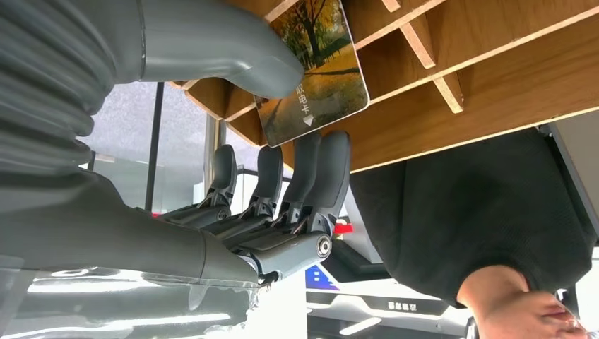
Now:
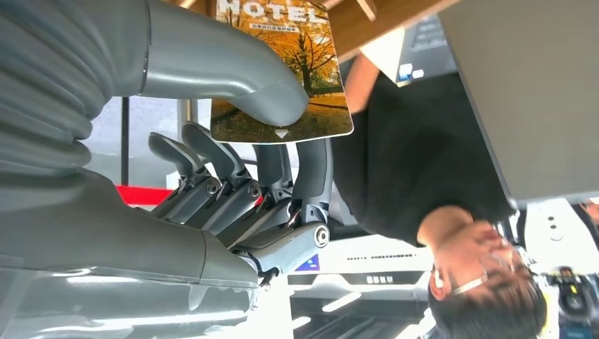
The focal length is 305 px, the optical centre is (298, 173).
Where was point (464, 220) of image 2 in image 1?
[516, 285]
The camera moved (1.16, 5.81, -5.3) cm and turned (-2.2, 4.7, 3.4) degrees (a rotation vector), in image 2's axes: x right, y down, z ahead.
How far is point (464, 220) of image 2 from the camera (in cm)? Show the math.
Same point in image 1: (516, 285)
Lens distortion: small
Corrected for the turn = (516, 285) rotated by (2.2, -4.7, -3.4) degrees = (483, 255)
Disparity in y = 255 − 220 = 35 px
Pixels from centre = 255 − 173 = 82 px
Depth = (focal length × move down − pixels from centre × move ahead) ÷ disparity = (305 × 5.81 − 82 × (-5.3)) ÷ 35 = (1772.05 − (-434.6)) ÷ 35 = 2206.65 ÷ 35 = 63.0 cm
